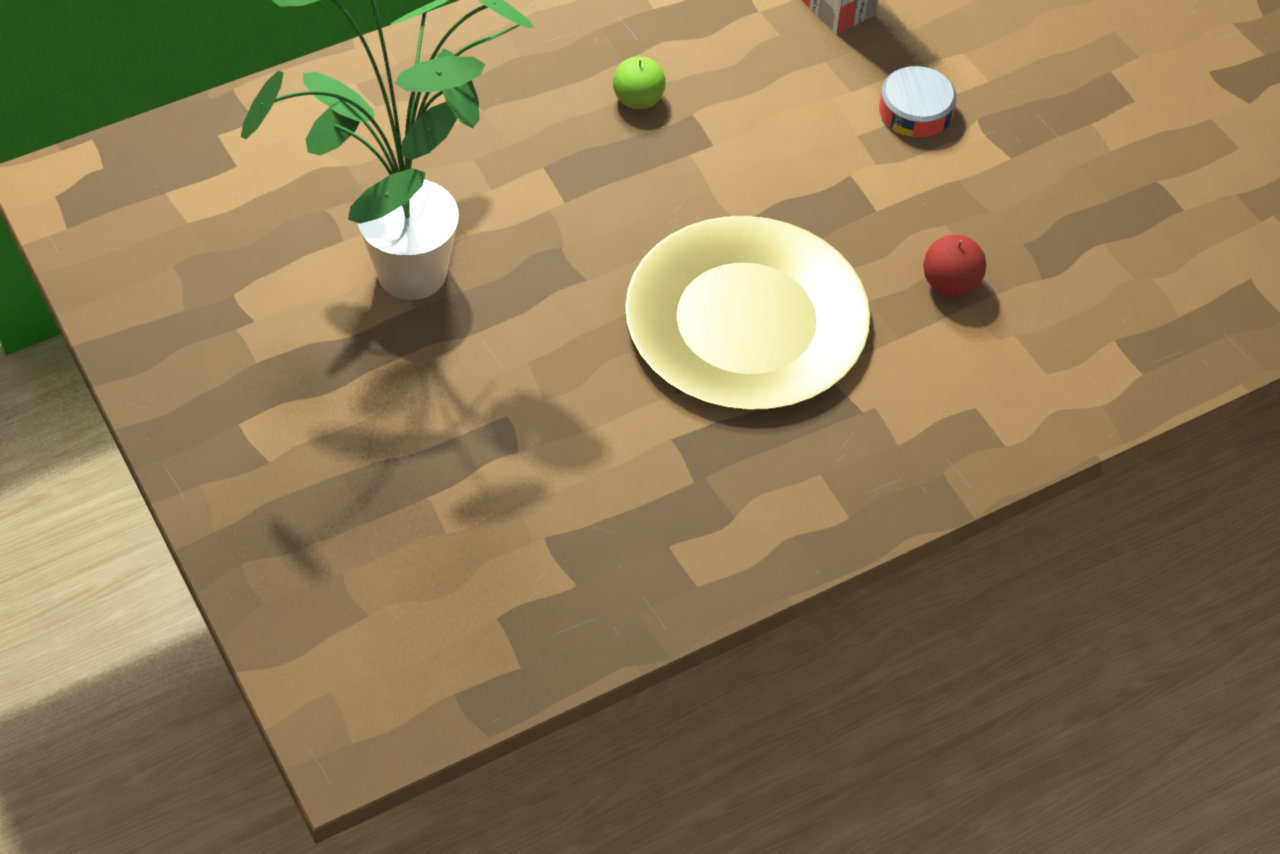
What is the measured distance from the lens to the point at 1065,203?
2.522 m

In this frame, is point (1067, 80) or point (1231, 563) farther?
point (1231, 563)

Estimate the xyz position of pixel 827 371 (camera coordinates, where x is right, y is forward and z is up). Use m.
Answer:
(0.195, 2.360, 0.058)

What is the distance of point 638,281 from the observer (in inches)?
95.17

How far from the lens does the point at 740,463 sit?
230.7cm

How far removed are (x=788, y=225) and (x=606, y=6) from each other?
40.0cm

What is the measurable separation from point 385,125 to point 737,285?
1.479 ft

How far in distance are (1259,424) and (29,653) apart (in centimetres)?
169.9

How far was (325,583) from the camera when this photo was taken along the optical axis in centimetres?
221.0

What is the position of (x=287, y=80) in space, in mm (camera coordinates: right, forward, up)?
(-403, 2591, 396)

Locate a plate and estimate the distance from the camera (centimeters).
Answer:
[748, 312], 241.4 centimeters

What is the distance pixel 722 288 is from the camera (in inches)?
95.73

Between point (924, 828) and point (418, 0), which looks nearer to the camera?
point (924, 828)

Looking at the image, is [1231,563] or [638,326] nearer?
[638,326]

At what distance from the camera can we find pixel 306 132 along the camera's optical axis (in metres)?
2.546

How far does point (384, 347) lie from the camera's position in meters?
2.377

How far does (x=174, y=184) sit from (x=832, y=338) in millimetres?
743

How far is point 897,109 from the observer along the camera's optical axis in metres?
2.548
